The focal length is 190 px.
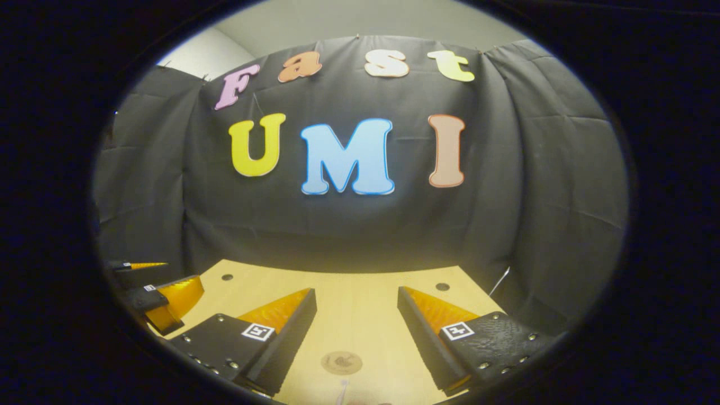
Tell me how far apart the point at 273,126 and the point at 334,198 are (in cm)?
40.1

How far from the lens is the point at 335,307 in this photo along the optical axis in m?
0.486

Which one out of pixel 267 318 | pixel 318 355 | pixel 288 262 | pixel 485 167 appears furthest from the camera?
pixel 288 262

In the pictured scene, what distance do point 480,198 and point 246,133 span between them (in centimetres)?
96.4

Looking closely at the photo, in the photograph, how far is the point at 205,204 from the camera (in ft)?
2.253

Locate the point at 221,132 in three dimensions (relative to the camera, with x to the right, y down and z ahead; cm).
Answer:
(-61.3, -45.5, 59.1)

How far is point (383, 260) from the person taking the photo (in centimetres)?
68.2

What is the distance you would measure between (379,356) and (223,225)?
0.848 m

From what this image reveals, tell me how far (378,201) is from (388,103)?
0.394m

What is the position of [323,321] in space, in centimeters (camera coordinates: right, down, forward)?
(-8.5, 30.9, 42.4)

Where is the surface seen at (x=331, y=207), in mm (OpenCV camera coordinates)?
(-85, -49, 640)

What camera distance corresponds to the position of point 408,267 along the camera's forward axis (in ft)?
2.247

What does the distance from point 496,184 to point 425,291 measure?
0.521m

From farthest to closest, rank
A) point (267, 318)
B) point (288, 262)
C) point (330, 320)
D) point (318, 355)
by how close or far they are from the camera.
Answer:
1. point (288, 262)
2. point (330, 320)
3. point (318, 355)
4. point (267, 318)

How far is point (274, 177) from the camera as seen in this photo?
2.057 ft

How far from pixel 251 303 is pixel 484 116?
1.100 metres

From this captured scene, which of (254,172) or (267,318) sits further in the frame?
(254,172)

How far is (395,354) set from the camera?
29.5cm

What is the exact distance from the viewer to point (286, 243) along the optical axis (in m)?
0.699

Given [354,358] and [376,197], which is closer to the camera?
[354,358]

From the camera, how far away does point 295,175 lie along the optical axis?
0.619 meters

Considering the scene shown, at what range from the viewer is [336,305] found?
0.501 metres

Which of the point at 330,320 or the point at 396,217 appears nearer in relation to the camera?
the point at 330,320
